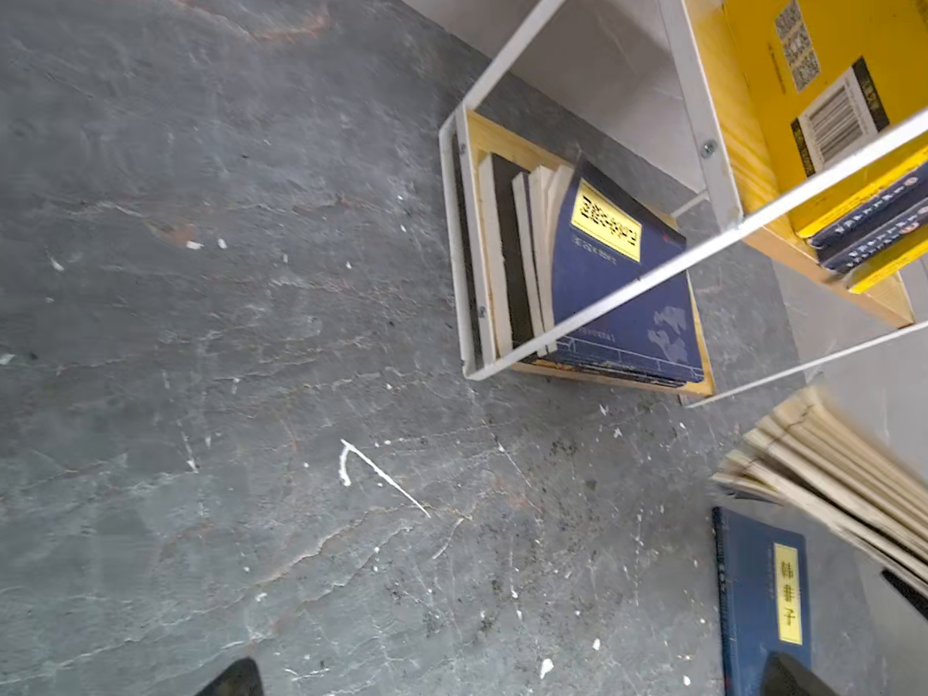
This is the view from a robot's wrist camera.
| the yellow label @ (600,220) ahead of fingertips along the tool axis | 13 in |
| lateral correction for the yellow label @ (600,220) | right |
